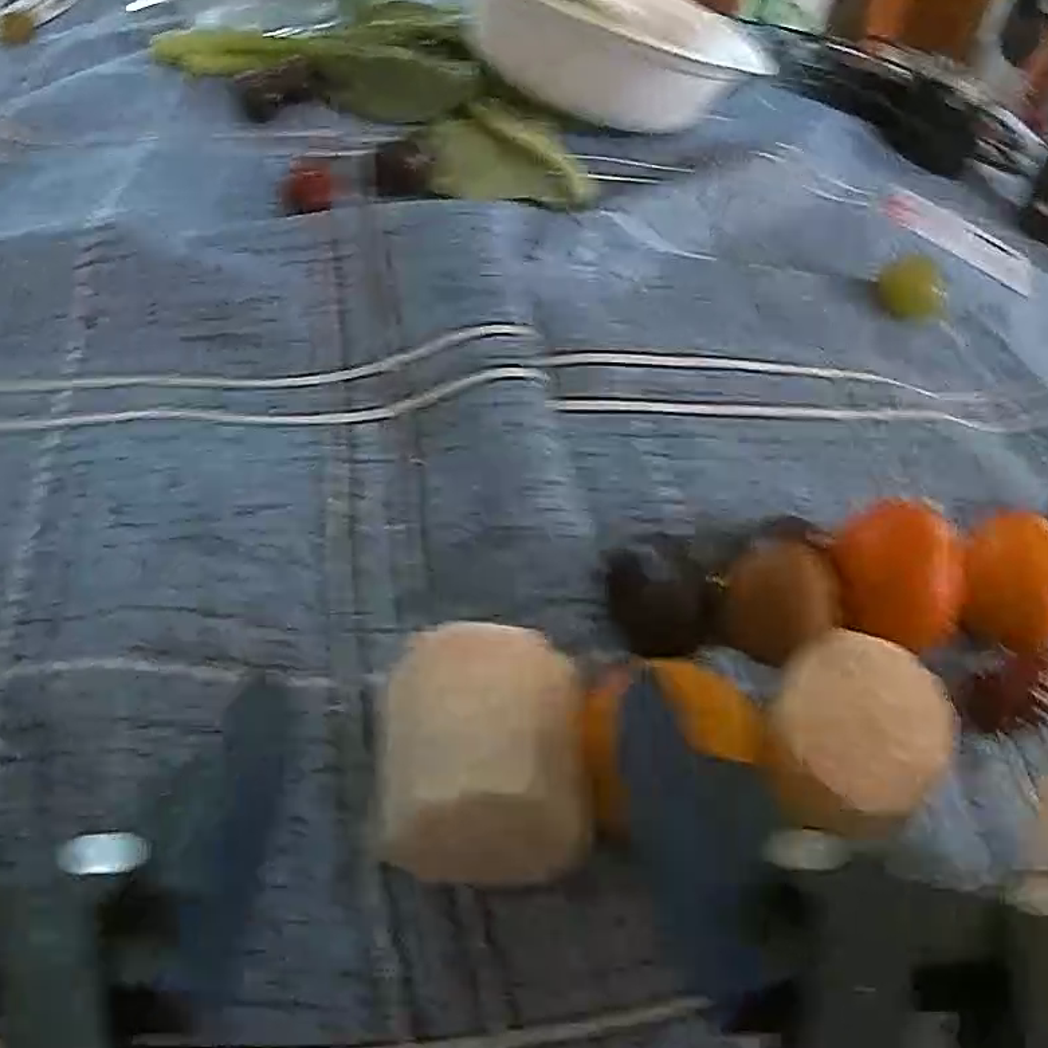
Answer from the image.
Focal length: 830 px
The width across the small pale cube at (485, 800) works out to 2.9 centimeters.
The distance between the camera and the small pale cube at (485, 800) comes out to 10.7 centimeters.
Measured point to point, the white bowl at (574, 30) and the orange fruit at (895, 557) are 22.7 centimeters apart.
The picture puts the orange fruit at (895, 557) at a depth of 15.0 centimeters.
